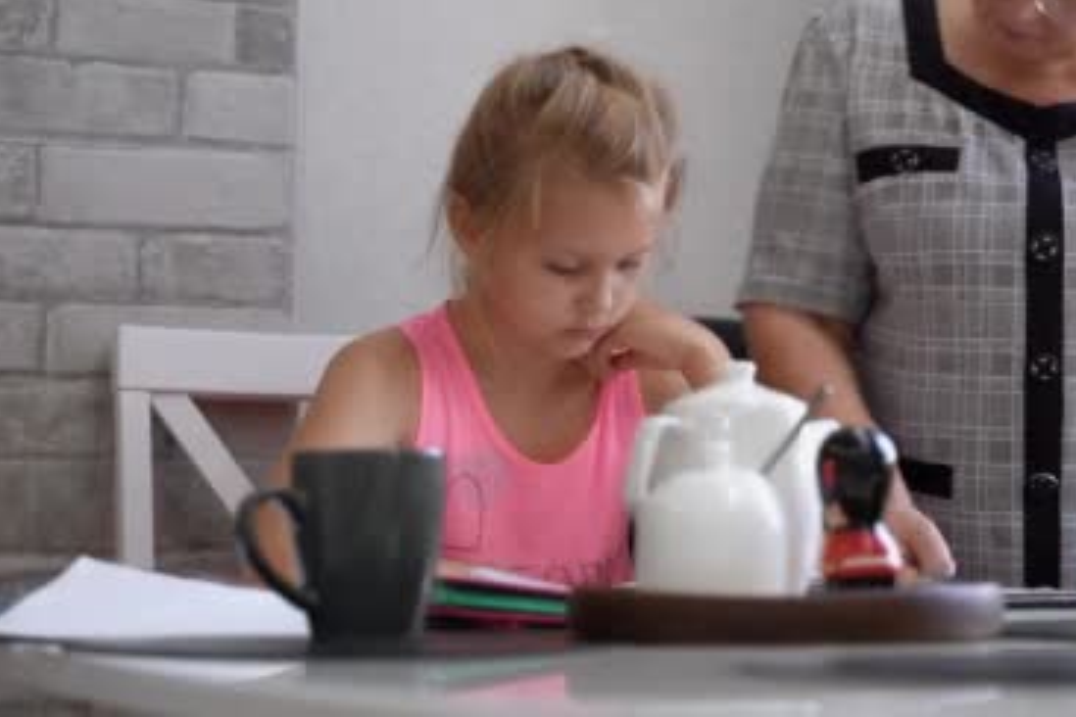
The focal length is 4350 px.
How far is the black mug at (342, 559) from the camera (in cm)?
234.3
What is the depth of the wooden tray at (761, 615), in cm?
233.9
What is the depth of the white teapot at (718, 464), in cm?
248.9
